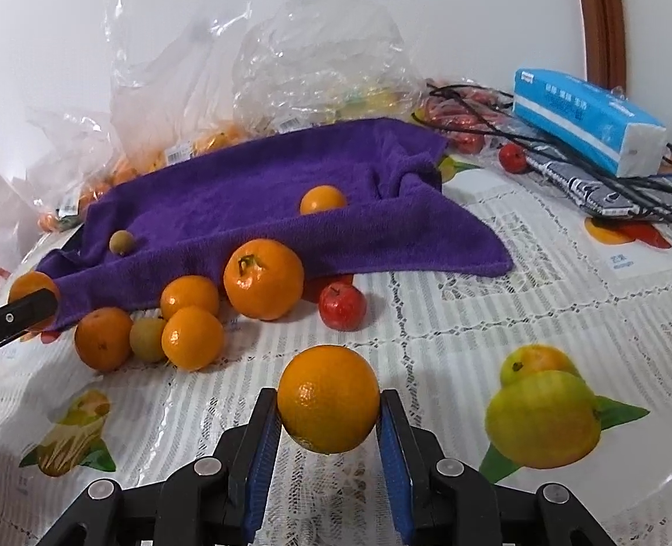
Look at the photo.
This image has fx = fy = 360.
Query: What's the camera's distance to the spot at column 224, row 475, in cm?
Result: 6.7 cm
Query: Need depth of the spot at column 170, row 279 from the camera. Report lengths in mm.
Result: 213 mm
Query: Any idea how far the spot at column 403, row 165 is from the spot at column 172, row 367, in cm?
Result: 18.8 cm
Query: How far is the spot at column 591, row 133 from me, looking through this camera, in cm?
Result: 24.1 cm
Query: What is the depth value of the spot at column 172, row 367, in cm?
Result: 18.1 cm
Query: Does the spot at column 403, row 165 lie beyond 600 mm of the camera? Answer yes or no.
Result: no
